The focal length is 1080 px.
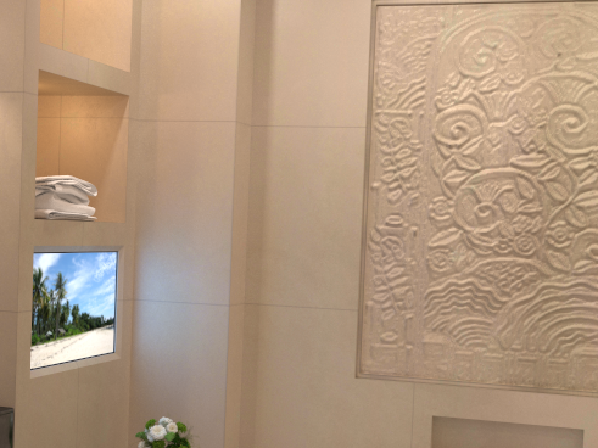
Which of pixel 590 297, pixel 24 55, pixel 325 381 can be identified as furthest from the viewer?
pixel 325 381

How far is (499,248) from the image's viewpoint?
3672mm

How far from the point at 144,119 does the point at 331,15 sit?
76 centimetres

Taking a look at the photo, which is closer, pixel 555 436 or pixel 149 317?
pixel 555 436

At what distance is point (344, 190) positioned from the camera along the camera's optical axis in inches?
150

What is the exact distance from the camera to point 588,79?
3.59 meters

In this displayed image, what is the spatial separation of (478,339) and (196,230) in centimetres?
105

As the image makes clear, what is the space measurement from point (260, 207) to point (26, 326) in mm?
1035

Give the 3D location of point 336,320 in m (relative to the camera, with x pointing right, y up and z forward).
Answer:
(0.13, -0.34, 3.81)

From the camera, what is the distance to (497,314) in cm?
367

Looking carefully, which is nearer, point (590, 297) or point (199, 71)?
point (590, 297)

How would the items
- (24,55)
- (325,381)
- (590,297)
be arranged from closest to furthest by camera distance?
(24,55) < (590,297) < (325,381)

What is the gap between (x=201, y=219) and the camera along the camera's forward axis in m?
3.80

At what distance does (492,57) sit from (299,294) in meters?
1.05

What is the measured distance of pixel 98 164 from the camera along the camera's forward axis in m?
3.84

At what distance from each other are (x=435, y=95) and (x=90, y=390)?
5.06 ft

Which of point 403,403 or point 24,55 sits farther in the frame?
point 403,403

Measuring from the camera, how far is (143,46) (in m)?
3.88

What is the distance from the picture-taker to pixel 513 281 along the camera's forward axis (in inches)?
144

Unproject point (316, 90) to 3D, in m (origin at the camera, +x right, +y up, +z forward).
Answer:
(0.06, 0.47, 3.84)

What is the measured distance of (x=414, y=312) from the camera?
3.75 metres

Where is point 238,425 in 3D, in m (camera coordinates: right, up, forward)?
(-0.22, -0.73, 3.89)

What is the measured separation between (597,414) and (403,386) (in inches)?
25.7
